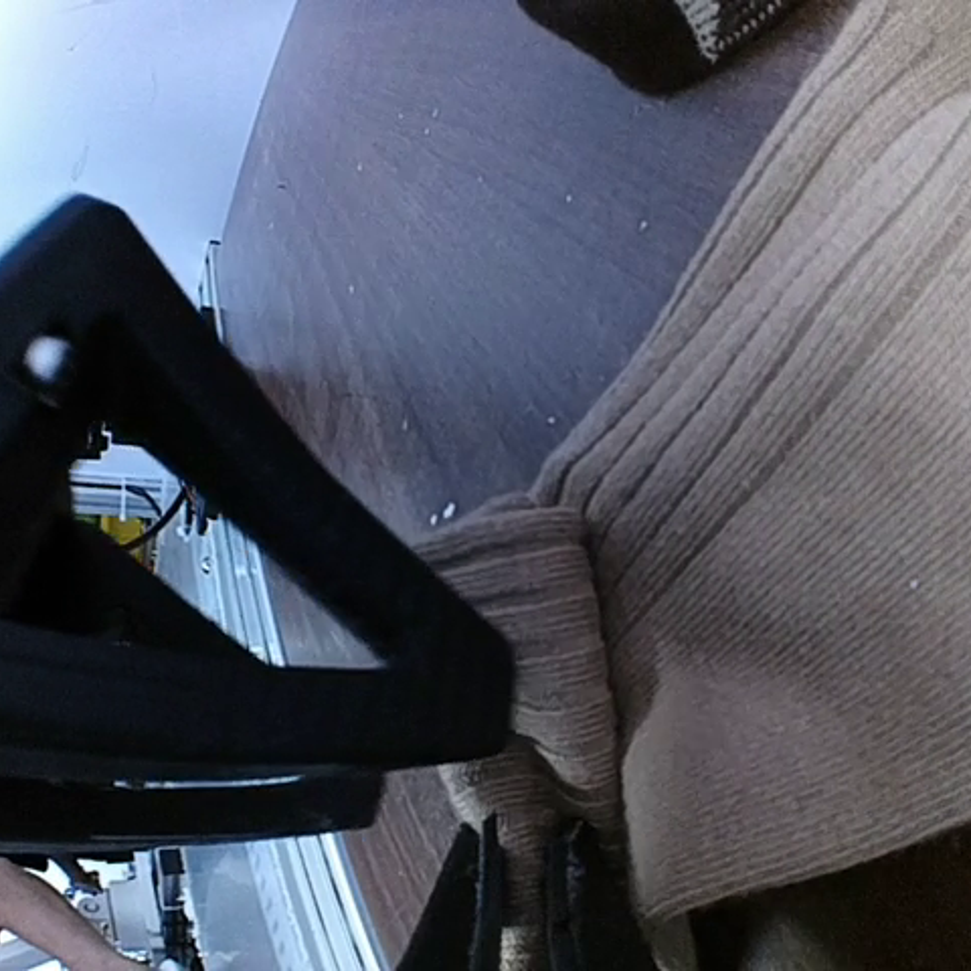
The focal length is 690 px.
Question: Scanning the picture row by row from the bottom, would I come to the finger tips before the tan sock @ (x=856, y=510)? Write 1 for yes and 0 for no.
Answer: 1

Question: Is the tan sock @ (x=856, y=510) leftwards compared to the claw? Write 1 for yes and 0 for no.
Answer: 0

